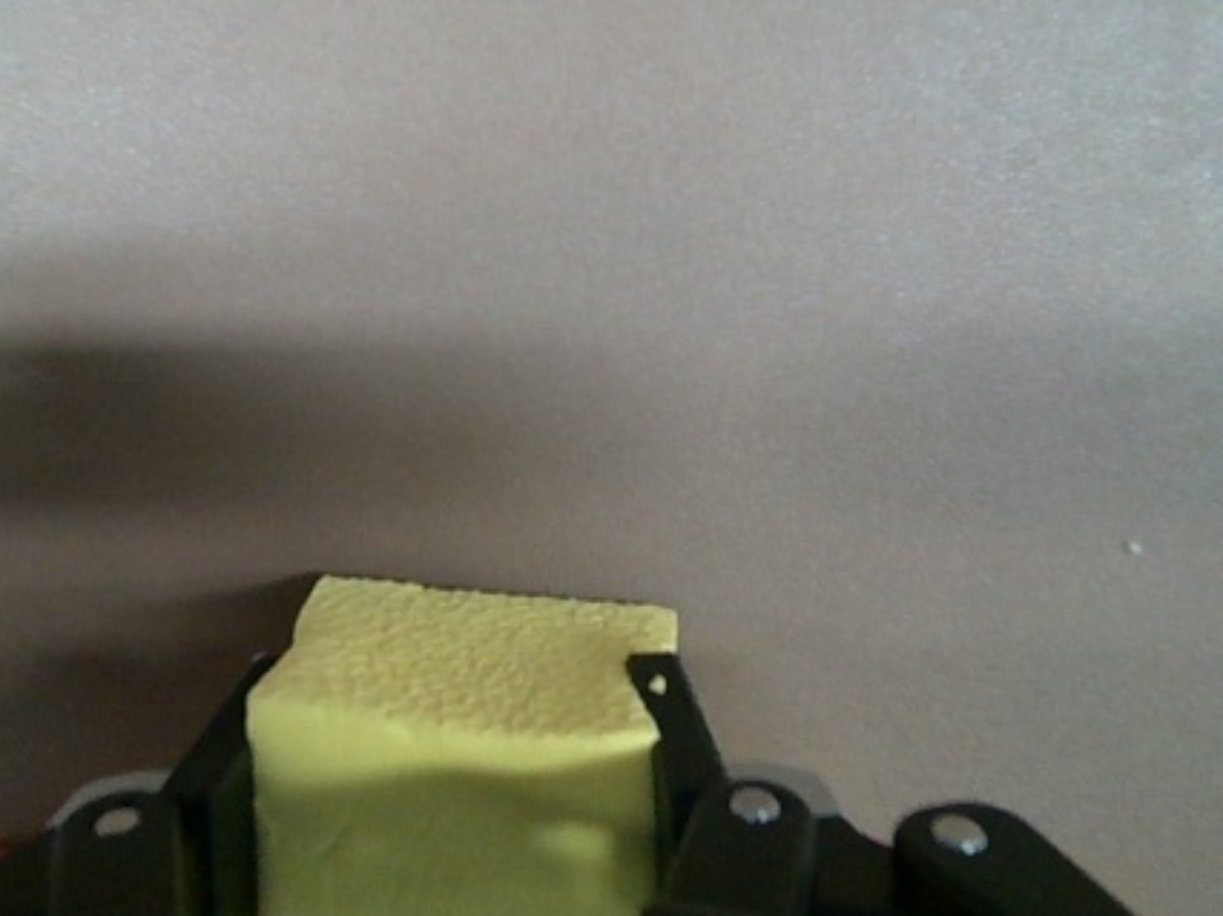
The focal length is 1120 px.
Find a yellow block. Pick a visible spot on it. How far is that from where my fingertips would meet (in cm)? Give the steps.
Where the fingertips would meet: pixel (467, 702), depth ≈ 16.4 cm
Yellow block: pixel (455, 739), depth ≈ 12.8 cm
Ahead = object depth − fingertip depth = 12.8 − 16.4 = -3.6 cm
Right of the fingertips ≈ 0.1 cm
Down from the fingertips ≈ -0.9 cm
Straight-line distance = √(ahead² + right² + down²) = √((-3.6)² + 0.1² + (-0.9)²) = 3.7 cm
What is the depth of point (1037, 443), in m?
0.182
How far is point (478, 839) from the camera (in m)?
0.128
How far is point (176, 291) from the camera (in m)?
0.196
